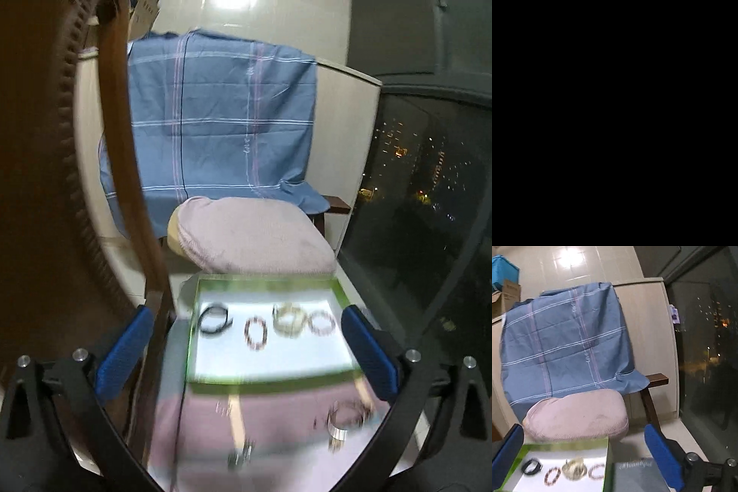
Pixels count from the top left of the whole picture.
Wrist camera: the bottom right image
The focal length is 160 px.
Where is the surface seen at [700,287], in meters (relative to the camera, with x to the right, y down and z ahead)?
(0.478, -0.432, 0.679)

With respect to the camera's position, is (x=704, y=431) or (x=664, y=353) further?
(x=664, y=353)

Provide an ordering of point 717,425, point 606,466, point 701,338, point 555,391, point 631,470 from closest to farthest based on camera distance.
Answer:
1. point 606,466
2. point 631,470
3. point 717,425
4. point 701,338
5. point 555,391

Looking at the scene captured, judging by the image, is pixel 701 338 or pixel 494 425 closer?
pixel 494 425

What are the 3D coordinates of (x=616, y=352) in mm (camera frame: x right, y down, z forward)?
(12, -109, 1056)

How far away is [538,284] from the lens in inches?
53.09

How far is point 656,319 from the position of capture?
3.550ft

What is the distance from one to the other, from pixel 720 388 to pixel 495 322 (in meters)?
1.669

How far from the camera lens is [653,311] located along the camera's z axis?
1070 millimetres

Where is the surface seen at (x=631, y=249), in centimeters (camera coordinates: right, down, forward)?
(24.4, -126.3, 132.6)

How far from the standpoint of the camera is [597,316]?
1.022 m

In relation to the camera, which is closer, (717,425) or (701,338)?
(717,425)

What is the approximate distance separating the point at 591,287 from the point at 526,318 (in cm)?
51.7

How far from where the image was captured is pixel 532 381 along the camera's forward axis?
3.245 feet

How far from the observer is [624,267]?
1363 millimetres

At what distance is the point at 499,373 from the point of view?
111.3 cm

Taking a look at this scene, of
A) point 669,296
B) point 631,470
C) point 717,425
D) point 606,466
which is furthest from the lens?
point 669,296

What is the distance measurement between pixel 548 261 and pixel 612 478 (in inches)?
73.37

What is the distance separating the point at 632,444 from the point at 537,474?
0.824m

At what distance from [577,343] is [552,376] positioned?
0.949ft

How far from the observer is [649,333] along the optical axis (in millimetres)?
1098

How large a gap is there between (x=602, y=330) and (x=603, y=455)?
2.715ft

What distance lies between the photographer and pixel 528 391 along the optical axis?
954mm
